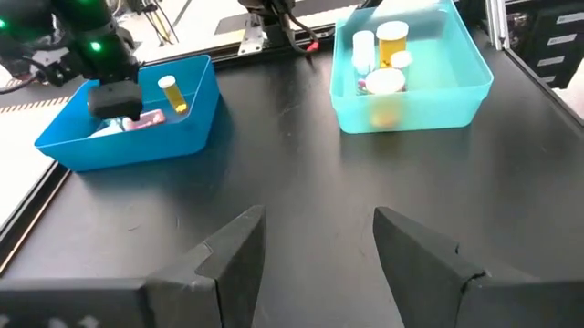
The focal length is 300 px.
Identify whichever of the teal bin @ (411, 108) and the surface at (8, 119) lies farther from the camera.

That's the surface at (8, 119).

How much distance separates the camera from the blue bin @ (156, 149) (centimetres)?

I'd estimate 43.9 cm.

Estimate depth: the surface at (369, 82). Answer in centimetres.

About 37.0 cm.

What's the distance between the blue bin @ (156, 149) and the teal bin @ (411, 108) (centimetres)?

approx 36.2 cm

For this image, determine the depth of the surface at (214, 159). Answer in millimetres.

Around 434 mm.

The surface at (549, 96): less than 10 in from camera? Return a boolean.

false

